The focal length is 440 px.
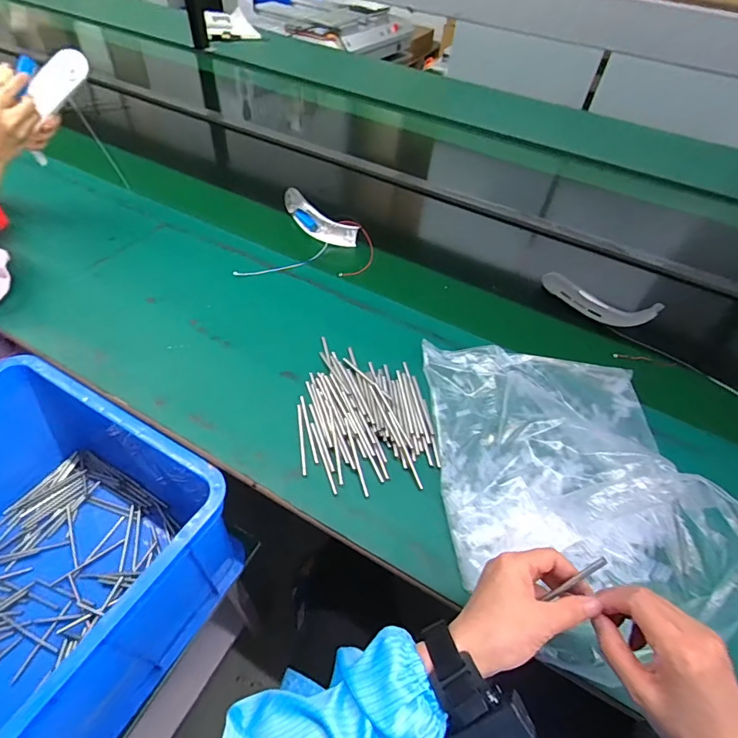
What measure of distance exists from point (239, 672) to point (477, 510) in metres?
0.864

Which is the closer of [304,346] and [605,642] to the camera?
[605,642]

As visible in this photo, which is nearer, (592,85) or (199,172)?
(592,85)

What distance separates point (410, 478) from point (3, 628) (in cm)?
62.0

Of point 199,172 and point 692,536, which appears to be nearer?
point 692,536

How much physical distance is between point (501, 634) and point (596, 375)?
0.481 m

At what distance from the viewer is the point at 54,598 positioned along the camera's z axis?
2.131 ft

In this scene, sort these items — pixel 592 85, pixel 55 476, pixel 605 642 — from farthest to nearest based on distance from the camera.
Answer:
pixel 592 85, pixel 55 476, pixel 605 642

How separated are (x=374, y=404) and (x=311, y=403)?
0.087 metres

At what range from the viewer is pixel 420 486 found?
1.776 ft

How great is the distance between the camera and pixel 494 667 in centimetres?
31.8

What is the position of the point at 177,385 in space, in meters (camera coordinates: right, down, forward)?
(-0.271, 0.023, 0.618)

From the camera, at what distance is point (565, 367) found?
684 mm

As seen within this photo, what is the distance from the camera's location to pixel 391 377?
0.646 metres

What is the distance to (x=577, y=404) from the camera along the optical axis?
61.4 centimetres

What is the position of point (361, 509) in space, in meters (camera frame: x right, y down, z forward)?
(-0.009, 0.167, 0.518)

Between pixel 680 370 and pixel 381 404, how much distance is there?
1.727 ft

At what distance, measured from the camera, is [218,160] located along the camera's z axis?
1983 millimetres

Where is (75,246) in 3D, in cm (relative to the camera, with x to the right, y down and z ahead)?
(-53.8, -22.5, 79.9)

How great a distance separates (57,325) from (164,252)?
0.731 feet

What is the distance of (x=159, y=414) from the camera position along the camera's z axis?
58.2 cm

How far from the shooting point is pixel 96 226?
850 millimetres

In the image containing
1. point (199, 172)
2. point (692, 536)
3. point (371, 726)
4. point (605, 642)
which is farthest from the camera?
point (199, 172)
